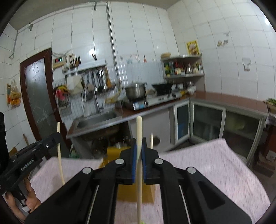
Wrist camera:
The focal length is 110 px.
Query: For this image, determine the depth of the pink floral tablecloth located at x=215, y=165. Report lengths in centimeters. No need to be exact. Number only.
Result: 29
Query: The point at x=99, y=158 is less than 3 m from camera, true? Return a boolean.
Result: True
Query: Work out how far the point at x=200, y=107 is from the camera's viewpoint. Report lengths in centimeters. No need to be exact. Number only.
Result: 123
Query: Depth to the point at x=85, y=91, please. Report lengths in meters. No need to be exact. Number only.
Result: 1.04
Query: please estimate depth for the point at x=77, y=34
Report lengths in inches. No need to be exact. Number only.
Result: 41
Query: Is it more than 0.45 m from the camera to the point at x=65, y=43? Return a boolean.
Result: True
